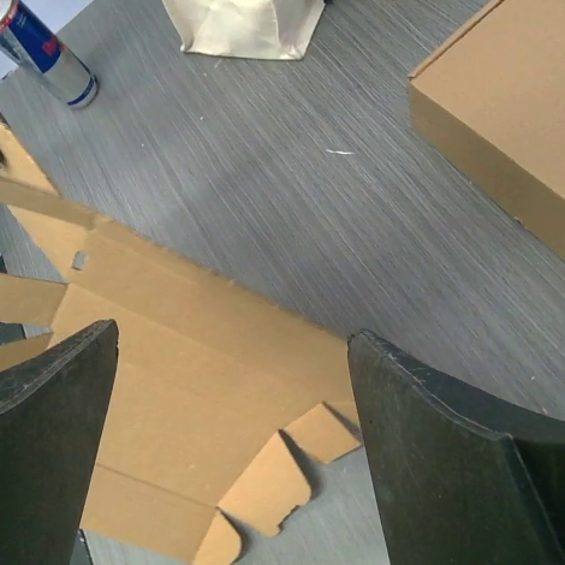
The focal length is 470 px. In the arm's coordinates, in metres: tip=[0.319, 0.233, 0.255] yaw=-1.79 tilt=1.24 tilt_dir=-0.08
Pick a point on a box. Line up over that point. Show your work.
Box: pixel (517, 97)
Going straight down, the gripper lands at: (349, 401)
Error right in the picture ≈ 0.135 m
Error up in the picture ≈ 0.185 m
Picture right, in the arm's axes = (cos(yaw), sin(yaw)) = (cos(-1.79), sin(-1.79)) = (-0.217, -0.976)
Picture up, in the arm's axes = (-sin(yaw), cos(yaw)) = (0.976, -0.217)
Move = error right × picture right + error up × picture up = 0.135 × (-0.217, -0.976) + 0.185 × (0.976, -0.217) = (0.151, -0.172) m
New position = tip + move = (0.319, 0.233) + (0.151, -0.172) = (0.470, 0.061) m
Distance to move = √(0.151² + (-0.172)²) = 0.229 m
Already lined up (within 0.02 m)? 0.229 ≥ 0.02, so no
